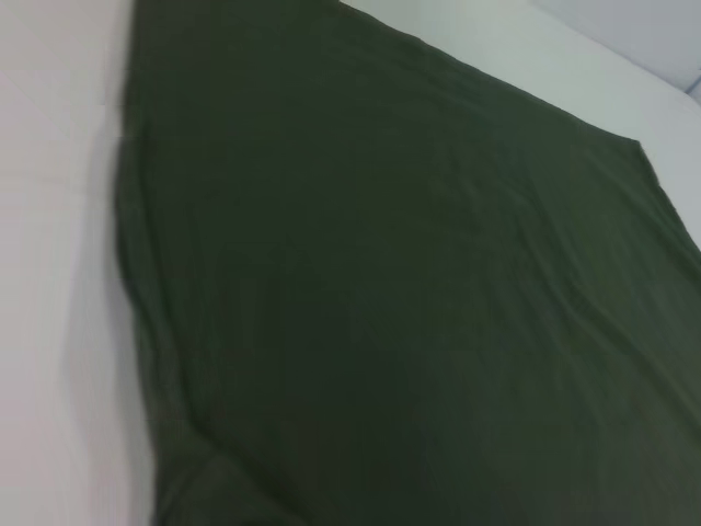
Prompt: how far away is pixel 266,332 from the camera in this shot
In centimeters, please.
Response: In camera coordinates, pixel 266,332 has a depth of 27.0 cm.

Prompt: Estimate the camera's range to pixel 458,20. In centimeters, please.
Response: Pixel 458,20 lies at roughly 66.6 cm from the camera.

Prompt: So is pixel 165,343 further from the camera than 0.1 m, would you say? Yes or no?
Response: yes

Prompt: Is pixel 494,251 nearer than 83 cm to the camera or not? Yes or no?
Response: yes

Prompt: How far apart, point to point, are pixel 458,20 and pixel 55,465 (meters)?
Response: The Euclidean distance from pixel 458,20 to pixel 55,465 measures 0.591 m.

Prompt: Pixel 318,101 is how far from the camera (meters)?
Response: Measured from the camera, pixel 318,101 is 0.419 m away.

